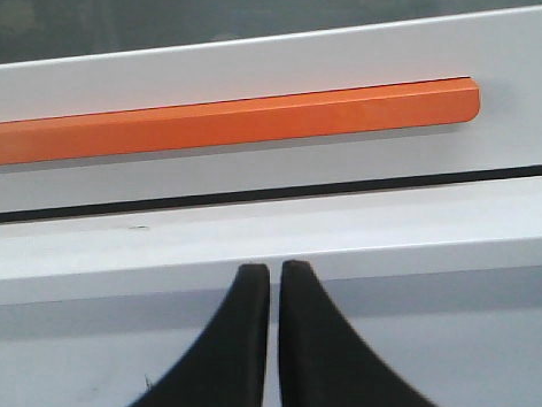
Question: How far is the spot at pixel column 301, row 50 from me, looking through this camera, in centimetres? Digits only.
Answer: 34.5

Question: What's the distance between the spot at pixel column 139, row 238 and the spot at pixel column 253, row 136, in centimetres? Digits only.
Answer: 9.8

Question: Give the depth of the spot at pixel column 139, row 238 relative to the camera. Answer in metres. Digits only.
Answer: 0.364

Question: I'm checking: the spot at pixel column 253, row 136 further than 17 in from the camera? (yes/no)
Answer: no

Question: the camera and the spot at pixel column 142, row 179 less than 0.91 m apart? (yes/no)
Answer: yes

